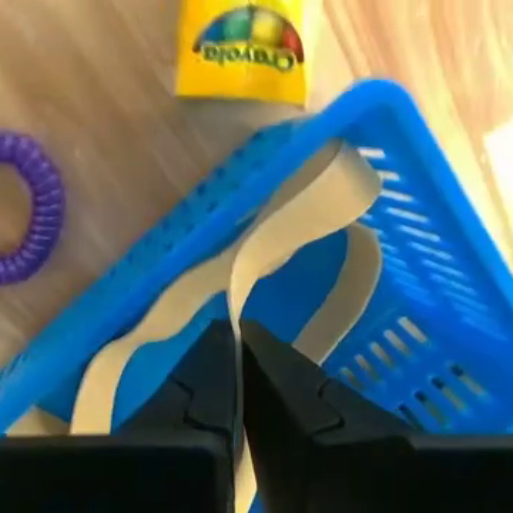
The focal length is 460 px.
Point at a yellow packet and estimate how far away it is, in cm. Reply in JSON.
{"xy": [244, 56], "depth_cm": 11.5}
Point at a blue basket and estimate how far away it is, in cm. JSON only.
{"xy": [448, 354], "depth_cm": 15.2}
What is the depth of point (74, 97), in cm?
12.6
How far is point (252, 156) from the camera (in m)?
0.117
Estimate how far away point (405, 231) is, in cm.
12.6
